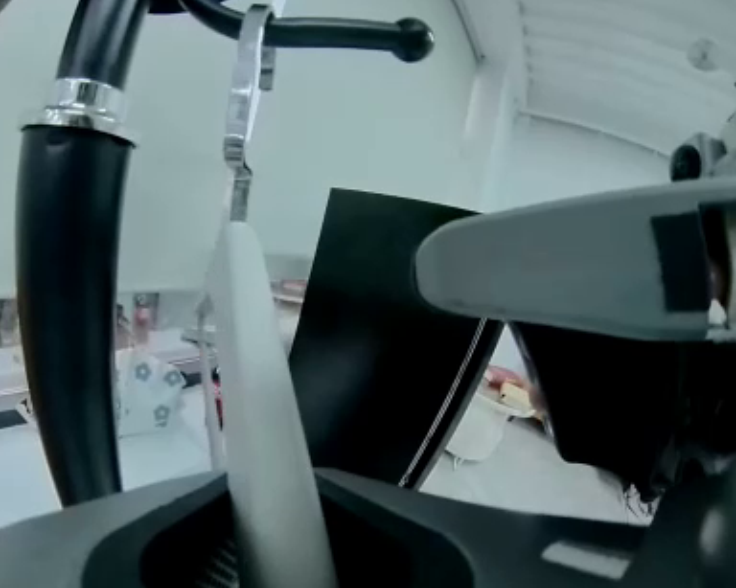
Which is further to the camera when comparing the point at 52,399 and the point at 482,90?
the point at 482,90

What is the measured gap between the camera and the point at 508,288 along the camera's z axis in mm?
78

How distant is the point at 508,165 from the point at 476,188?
1136 millimetres

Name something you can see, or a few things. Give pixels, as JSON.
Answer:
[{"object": "pale clothes hanger", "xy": [267, 399]}]

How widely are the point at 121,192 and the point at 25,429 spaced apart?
781 mm

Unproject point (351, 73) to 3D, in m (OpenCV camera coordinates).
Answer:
(-0.011, -0.743, 0.887)

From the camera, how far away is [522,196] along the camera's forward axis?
284.4cm

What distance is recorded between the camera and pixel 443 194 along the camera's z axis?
2009mm

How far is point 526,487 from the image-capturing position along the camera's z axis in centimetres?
142.2

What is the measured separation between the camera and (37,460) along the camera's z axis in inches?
11.09

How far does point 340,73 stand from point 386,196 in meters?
0.594

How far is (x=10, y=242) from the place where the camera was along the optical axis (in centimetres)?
23.3

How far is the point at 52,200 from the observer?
0.066 meters

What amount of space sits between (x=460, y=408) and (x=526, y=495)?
1.071 metres

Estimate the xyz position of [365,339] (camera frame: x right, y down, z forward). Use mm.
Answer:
(-4, 93, 593)

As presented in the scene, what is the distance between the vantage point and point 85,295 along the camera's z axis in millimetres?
85

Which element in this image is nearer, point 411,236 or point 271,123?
point 411,236

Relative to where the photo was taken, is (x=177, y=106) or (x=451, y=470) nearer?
(x=177, y=106)
